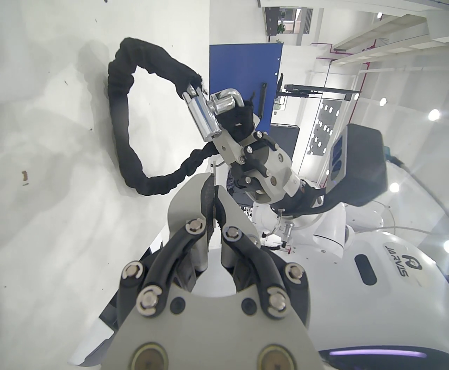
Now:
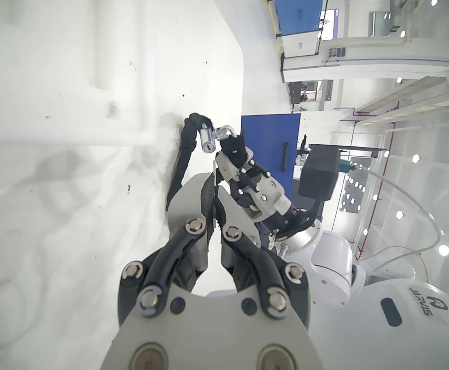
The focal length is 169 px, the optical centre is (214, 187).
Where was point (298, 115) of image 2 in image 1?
[279, 47]
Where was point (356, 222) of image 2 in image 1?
[320, 164]
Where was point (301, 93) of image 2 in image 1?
[279, 22]
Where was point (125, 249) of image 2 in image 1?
[52, 261]
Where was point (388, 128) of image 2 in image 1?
[362, 68]
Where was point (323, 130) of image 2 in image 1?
[299, 68]
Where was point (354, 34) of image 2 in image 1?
out of view
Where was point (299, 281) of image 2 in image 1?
on the gripper
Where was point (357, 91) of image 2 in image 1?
[337, 25]
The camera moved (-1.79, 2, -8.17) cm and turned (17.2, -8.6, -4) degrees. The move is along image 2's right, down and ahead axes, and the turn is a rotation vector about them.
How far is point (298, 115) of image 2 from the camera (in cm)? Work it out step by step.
In image 1: (279, 47)
Lens distortion: too large to triangulate
Estimated depth ~ 76.1 cm
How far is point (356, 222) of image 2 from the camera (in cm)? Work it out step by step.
In image 1: (320, 164)
Lens distortion: too large to triangulate
Estimated depth ~ 579.7 cm
